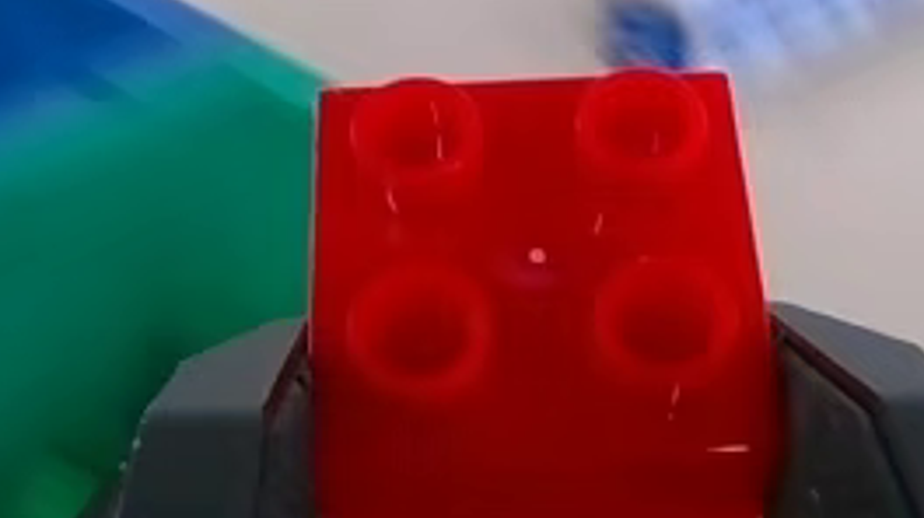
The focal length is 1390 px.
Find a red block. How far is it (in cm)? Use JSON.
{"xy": [540, 313], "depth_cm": 9.3}
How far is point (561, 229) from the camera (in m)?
0.096
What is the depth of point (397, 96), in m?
0.102
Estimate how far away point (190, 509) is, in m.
0.069
